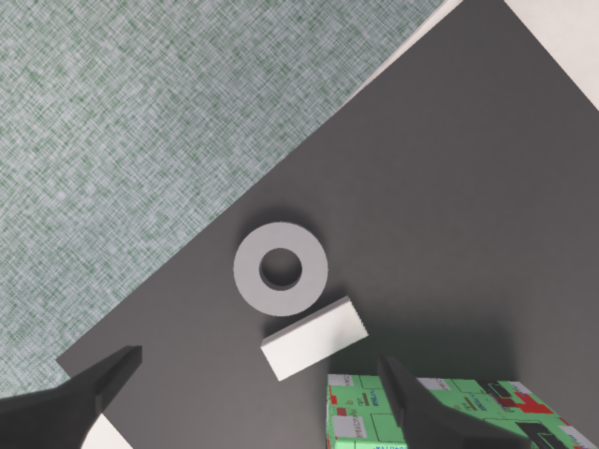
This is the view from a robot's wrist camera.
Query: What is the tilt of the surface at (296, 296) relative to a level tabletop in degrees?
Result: 0
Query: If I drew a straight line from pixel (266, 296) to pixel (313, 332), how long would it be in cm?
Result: 4
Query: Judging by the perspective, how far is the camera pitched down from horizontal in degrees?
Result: 87
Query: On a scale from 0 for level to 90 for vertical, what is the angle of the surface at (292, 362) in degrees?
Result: 0
